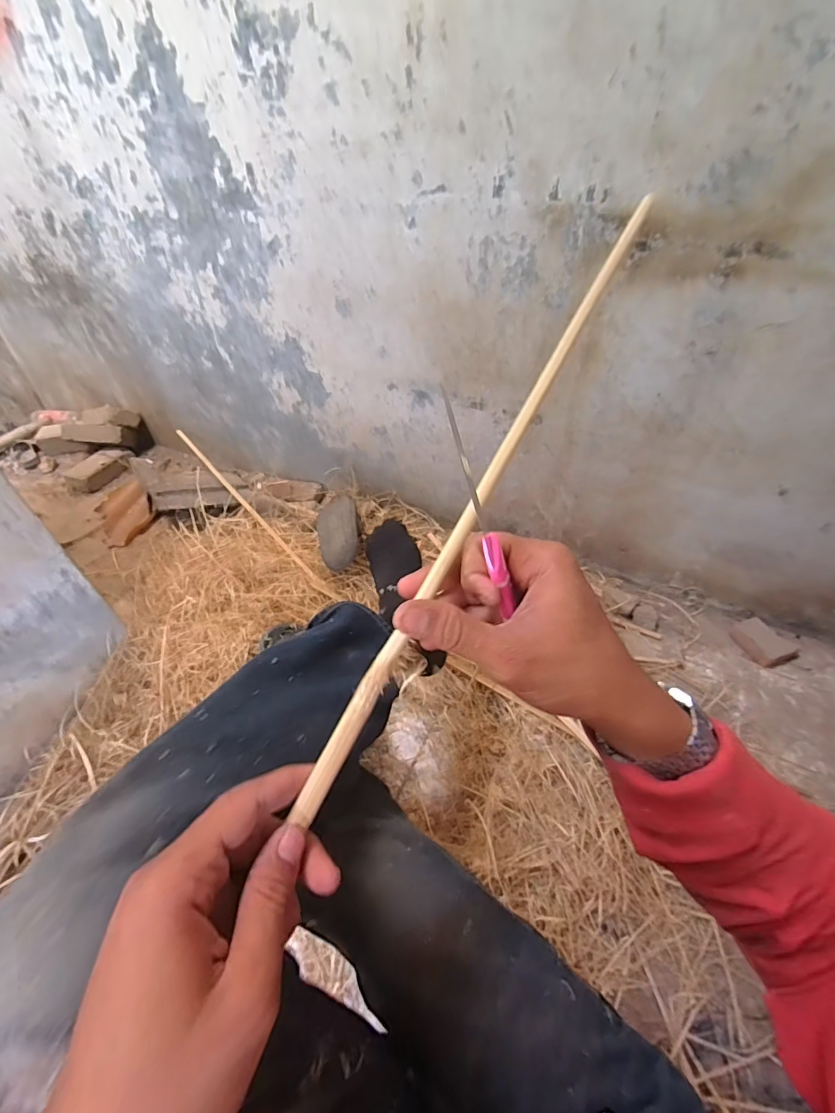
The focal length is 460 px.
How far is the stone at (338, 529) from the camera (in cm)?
122.6
